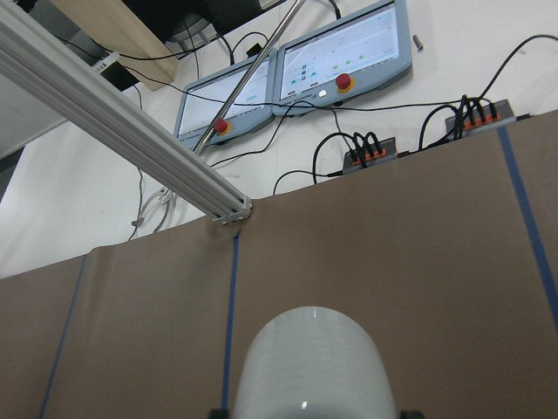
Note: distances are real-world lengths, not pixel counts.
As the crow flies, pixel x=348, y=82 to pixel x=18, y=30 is 54.7 cm.
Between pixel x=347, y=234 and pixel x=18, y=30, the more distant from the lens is pixel x=347, y=234.
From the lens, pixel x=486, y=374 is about 40.0 cm away.
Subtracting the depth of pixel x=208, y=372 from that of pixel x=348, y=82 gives 20.2 cm.
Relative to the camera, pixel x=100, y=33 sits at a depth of 110.1 cm.
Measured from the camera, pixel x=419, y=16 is 81.0 cm away.
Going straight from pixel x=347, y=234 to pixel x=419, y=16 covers 53.0 cm.
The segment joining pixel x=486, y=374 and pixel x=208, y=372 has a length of 35.5 cm.
